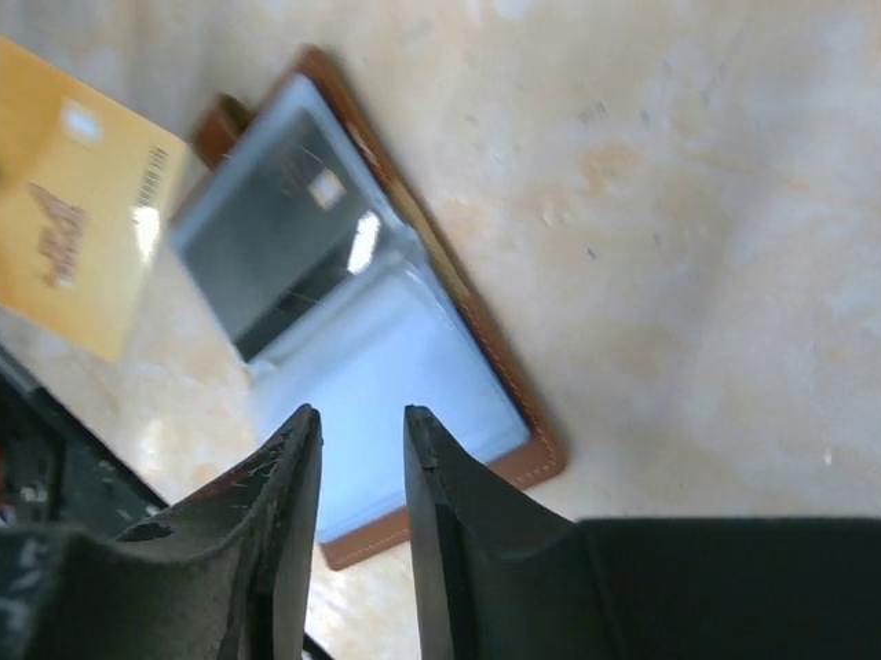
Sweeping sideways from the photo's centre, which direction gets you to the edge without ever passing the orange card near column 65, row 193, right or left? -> right
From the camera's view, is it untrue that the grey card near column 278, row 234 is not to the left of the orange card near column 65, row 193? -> no
